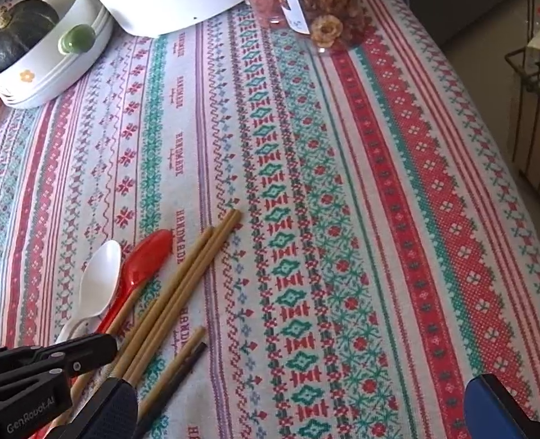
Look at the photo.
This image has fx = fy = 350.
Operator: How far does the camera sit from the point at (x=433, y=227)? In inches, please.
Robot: roughly 8 in
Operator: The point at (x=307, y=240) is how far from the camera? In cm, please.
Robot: roughly 24 cm
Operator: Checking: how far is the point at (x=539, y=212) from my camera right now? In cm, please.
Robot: roughly 48 cm
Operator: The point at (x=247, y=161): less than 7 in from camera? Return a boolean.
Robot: false
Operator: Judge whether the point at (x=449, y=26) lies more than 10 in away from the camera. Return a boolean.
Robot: true
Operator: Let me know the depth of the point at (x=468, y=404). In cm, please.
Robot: roughly 10 cm
